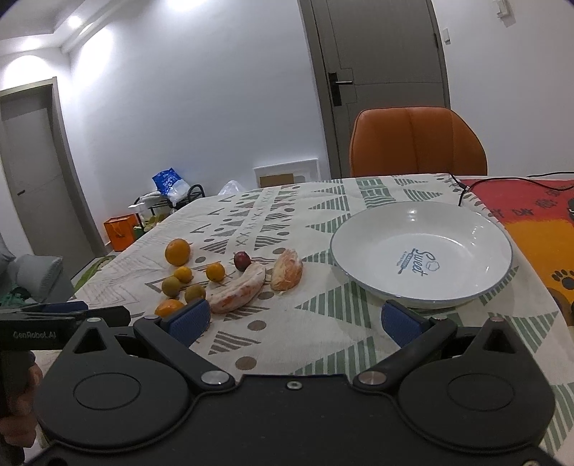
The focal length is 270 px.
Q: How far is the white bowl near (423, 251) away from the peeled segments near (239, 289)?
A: About 0.7ft apart.
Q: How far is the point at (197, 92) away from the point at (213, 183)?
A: About 2.4ft apart.
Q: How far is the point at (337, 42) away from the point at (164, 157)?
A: About 5.2ft apart.
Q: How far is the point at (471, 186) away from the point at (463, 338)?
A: About 1.8ft apart.
